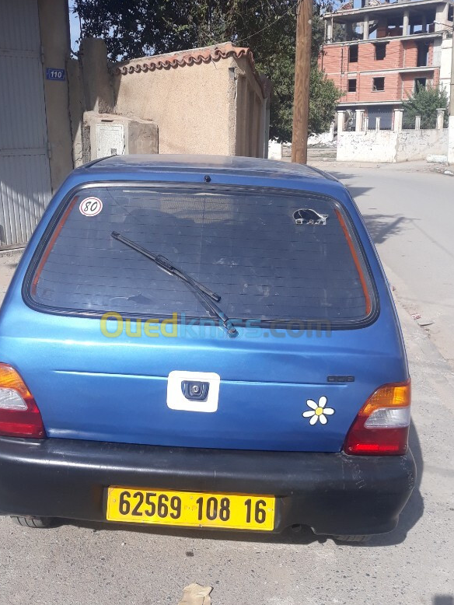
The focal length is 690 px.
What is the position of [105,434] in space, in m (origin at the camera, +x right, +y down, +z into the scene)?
(-0.47, 0.51, 2.67)

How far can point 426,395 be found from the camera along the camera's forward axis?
17.6 ft

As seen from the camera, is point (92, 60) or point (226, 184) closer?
point (226, 184)

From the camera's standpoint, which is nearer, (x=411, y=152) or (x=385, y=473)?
(x=385, y=473)

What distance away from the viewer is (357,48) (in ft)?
207

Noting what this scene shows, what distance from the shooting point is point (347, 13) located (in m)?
61.7

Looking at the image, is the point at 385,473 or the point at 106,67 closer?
the point at 385,473

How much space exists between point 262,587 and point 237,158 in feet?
7.09

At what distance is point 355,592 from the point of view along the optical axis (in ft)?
9.62

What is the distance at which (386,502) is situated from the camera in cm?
268

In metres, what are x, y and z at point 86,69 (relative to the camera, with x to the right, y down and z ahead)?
(-2.08, -3.45, 10.38)

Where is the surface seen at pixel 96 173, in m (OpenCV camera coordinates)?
(-0.55, -0.54, 2.95)

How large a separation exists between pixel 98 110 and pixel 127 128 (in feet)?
2.99

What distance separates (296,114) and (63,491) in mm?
8496

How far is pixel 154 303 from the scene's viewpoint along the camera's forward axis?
105 inches

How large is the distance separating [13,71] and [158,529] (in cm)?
791

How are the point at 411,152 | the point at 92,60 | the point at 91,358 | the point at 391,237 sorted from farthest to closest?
the point at 411,152, the point at 391,237, the point at 92,60, the point at 91,358

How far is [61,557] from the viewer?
3.05 m

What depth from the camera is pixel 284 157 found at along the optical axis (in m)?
47.0

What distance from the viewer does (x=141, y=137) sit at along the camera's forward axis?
1012 centimetres

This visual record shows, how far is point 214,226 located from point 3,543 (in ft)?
5.82

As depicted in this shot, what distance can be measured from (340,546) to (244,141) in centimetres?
890

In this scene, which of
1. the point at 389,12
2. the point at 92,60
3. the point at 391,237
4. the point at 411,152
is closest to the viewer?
the point at 92,60
